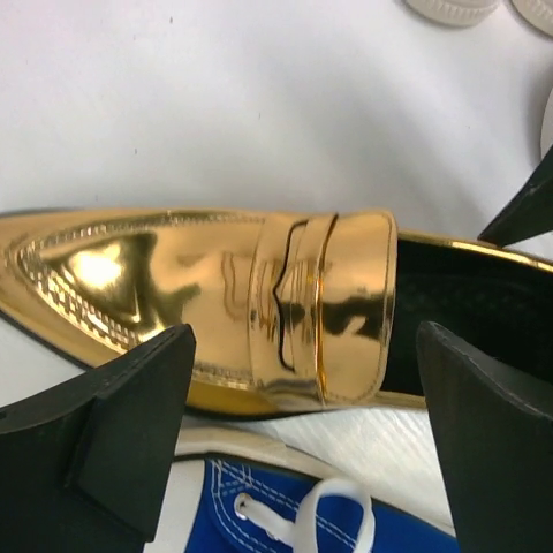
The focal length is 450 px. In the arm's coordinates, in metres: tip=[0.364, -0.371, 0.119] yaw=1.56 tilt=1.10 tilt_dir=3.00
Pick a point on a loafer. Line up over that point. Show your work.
Loafer: pixel (307, 305)
Where the gripper would land: (289, 339)
Offset right in the picture ≈ 0.005 m
Offset up in the picture ≈ 0.012 m
Picture right, in the arm's axes = (cos(yaw), sin(yaw)) = (cos(1.56), sin(1.56)) = (0.011, 1.000)
Picture up, in the arm's axes = (-sin(yaw), cos(yaw)) = (-1.000, 0.011)
Move = offset right × picture right + offset up × picture up = 0.005 × (0.011, 1.000) + 0.012 × (-1.000, 0.011) = (-0.012, 0.005) m
Target = tip + move = (0.364, -0.371) + (-0.012, 0.005) = (0.352, -0.366) m
Length of the move = √((-0.012)² + 0.005²) = 0.013 m
Lined up before moving (within 0.02 m)? 0.013 < 0.02, so yes
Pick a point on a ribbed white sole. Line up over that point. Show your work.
Ribbed white sole: pixel (468, 17)
Where the gripper would land: (289, 339)
Offset right in the picture ≈ 0.130 m
Offset up in the picture ≈ 0.216 m
Picture right, in the arm's axes = (cos(yaw), sin(yaw)) = (cos(1.56), sin(1.56)) = (0.011, 1.000)
Picture up, in the arm's axes = (-sin(yaw), cos(yaw)) = (-1.000, 0.011)
Move = offset right × picture right + offset up × picture up = 0.130 × (0.011, 1.000) + 0.216 × (-1.000, 0.011) = (-0.215, 0.132) m
Target = tip + move = (0.364, -0.371) + (-0.215, 0.132) = (0.149, -0.239) m
Length of the move = √((-0.215)² + 0.132²) = 0.252 m
Lined up before moving (within 0.02 m)? 0.252 ≥ 0.02, so no
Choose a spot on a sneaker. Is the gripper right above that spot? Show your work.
Sneaker: pixel (255, 494)
Where the gripper would land: (289, 339)
Offset right in the picture ≈ -0.005 m
Offset up in the picture ≈ -0.065 m
Picture right, in the arm's axes = (cos(yaw), sin(yaw)) = (cos(1.56), sin(1.56)) = (0.011, 1.000)
Picture up, in the arm's axes = (-sin(yaw), cos(yaw)) = (-1.000, 0.011)
Move = offset right × picture right + offset up × picture up = -0.005 × (0.011, 1.000) + (-0.065) × (-1.000, 0.011) = (0.065, -0.006) m
Target = tip + move = (0.364, -0.371) + (0.065, -0.006) = (0.429, -0.377) m
Length of the move = √(0.065² + (-0.006)²) = 0.065 m
Lined up (within 0.02 m)? 0.065 ≥ 0.02, so no
